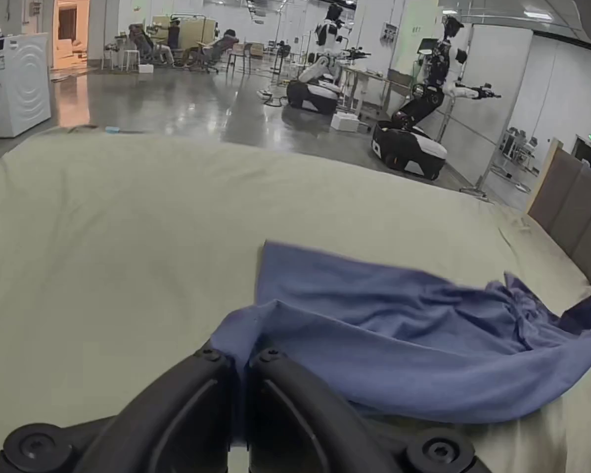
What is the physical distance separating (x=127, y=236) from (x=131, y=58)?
6.233 metres

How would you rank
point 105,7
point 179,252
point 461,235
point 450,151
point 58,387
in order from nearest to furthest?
1. point 58,387
2. point 179,252
3. point 461,235
4. point 450,151
5. point 105,7

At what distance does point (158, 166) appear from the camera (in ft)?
1.831

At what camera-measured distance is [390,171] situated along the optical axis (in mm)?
2427

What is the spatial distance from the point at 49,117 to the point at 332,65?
11.552 ft

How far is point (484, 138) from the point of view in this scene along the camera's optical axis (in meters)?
2.454

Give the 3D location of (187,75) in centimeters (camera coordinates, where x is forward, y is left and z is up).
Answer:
(461.8, 203.1, 318.5)

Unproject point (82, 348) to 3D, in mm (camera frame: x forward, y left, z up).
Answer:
(217, 212, -123)

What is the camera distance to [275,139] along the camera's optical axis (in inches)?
96.80

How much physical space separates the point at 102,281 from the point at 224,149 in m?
0.529

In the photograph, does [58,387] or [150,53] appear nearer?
[58,387]

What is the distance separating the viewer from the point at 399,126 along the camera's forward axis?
2.398 m

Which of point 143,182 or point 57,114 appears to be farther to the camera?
point 57,114

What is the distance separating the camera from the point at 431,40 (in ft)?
6.368

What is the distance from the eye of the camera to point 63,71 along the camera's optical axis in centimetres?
387.5

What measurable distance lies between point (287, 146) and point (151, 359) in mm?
2316

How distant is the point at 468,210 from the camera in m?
0.841

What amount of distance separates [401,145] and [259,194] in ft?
7.116

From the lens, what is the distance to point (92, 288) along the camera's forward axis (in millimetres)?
277

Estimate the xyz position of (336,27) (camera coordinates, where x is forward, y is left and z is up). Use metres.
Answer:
(3.044, -0.673, 2.715)

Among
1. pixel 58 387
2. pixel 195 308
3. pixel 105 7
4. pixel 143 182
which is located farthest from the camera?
pixel 105 7

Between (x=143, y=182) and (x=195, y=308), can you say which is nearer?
(x=195, y=308)

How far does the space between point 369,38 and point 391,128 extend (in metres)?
3.921
